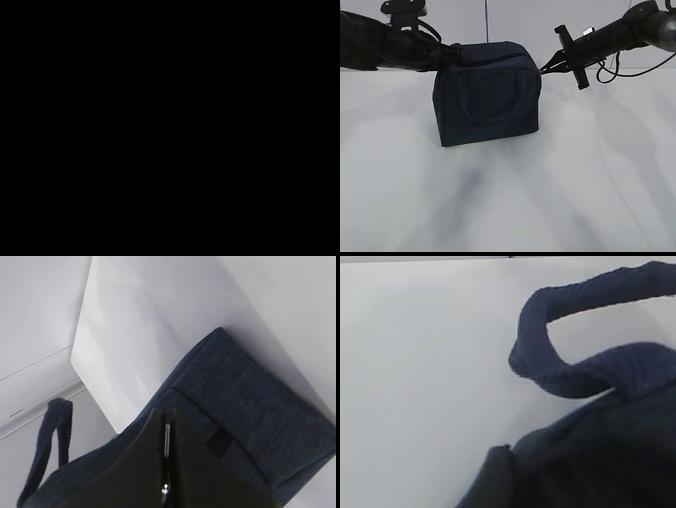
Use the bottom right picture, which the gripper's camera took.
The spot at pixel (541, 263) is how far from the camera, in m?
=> 0.390
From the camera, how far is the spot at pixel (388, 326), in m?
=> 0.331
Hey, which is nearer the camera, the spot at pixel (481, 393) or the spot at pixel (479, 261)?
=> spot at pixel (481, 393)
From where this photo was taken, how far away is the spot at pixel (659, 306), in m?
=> 0.396
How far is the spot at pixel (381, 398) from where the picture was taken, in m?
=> 0.302
